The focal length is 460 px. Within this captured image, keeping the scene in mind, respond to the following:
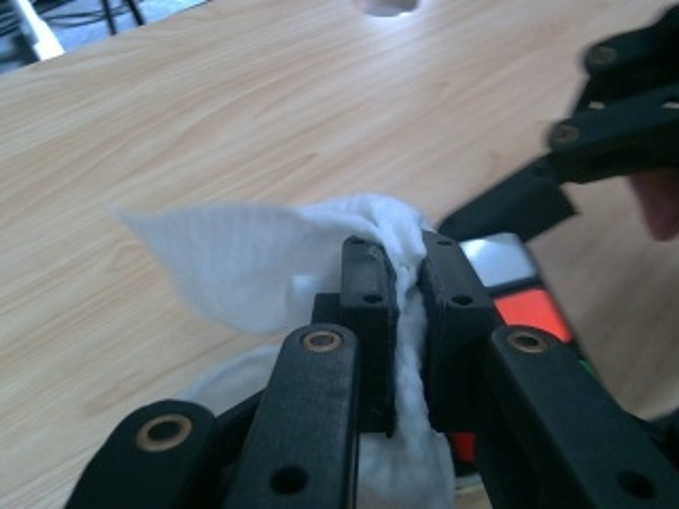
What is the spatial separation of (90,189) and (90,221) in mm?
22

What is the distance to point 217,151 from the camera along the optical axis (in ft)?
0.813

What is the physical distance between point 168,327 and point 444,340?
14.2cm

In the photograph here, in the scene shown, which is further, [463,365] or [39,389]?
[39,389]

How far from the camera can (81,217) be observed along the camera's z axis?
22.4cm

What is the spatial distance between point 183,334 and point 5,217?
0.390 ft

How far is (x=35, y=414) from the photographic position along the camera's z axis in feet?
0.551

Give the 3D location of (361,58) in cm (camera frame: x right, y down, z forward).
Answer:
(1.4, -12.6, 29.6)

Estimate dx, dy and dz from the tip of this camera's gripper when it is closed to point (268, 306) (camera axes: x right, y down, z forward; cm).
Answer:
(-3.3, 0.7, 1.8)

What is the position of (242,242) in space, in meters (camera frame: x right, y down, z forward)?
(-0.025, -0.003, 0.119)

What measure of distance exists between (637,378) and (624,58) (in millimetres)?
114

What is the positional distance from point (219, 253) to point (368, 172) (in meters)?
0.125

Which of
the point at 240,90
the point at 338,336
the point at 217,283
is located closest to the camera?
the point at 338,336

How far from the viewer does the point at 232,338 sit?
0.182 metres

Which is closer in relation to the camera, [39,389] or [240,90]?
[39,389]

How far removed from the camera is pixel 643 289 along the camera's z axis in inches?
7.32

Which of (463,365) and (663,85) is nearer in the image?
(463,365)

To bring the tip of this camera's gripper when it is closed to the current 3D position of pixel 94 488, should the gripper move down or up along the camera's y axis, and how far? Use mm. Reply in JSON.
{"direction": "down", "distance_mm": 16}

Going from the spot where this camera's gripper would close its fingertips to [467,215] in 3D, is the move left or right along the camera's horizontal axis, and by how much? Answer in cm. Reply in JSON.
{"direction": "right", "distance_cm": 2.0}

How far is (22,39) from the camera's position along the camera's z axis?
1.497 m

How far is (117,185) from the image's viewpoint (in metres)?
0.236

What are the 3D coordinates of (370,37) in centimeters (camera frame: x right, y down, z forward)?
(2.1, -14.7, 31.0)

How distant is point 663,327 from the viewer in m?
0.175

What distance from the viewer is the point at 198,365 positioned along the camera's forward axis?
0.176 m

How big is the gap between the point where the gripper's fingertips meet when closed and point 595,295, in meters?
0.117

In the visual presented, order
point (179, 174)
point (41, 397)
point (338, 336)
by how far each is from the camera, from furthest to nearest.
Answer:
1. point (179, 174)
2. point (41, 397)
3. point (338, 336)

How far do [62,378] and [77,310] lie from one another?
0.097 ft
